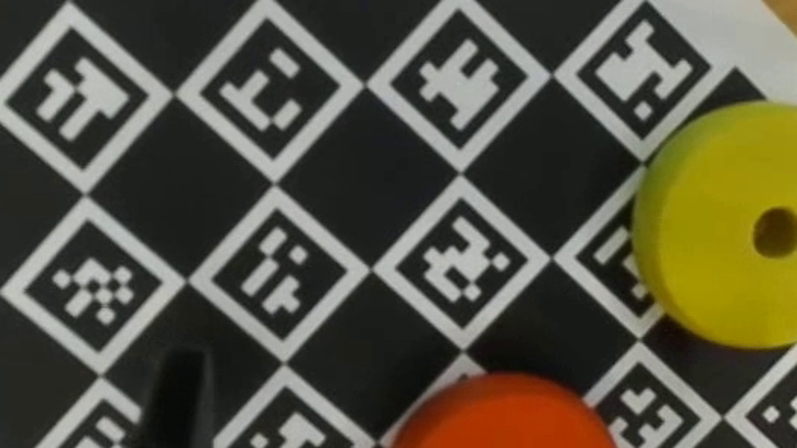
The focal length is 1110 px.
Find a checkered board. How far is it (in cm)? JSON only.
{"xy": [248, 43], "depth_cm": 16.2}
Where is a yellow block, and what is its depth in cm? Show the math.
Pixel: (761, 202)
Edges: (759, 104), (759, 348)
Span in the image = 348 - 104 = 244 px
Actual span ~ 3.7 cm
Depth = focal length * actual span / span in the image = 1110 * 3.7 / 244 = 16.8 cm
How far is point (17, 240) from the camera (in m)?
0.166
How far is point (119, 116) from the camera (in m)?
0.163
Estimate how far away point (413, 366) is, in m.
0.174
